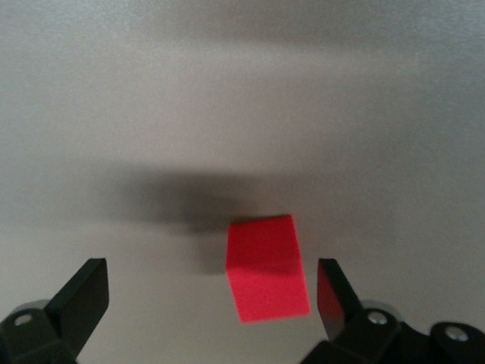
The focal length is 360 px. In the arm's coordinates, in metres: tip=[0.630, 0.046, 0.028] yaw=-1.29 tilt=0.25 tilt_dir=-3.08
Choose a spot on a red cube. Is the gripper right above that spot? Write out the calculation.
Red cube: pixel (268, 268)
Where the gripper would land: (220, 240)
Gap right in the picture ≈ 0.025 m
Gap up in the picture ≈ 0.011 m, ignoring height (the point only appears below the landing spot because of the viewpoint)
Picture right, in the arm's axes = (cos(yaw), sin(yaw)) = (cos(-1.29), sin(-1.29)) = (0.277, -0.961)
Picture up, in the arm's axes = (-sin(yaw), cos(yaw)) = (0.961, 0.277)
Move = gap right × picture right + gap up × picture up = 0.025 × (0.277, -0.961) + 0.011 × (0.961, 0.277) = (0.017, -0.021) m
Target = tip + move = (0.630, 0.046) + (0.017, -0.021) = (0.647, 0.025) m
Distance to move = √(0.017² + (-0.021)²) = 0.027 m
Lined up (within 0.02 m)? 0.027 ≥ 0.02, so no
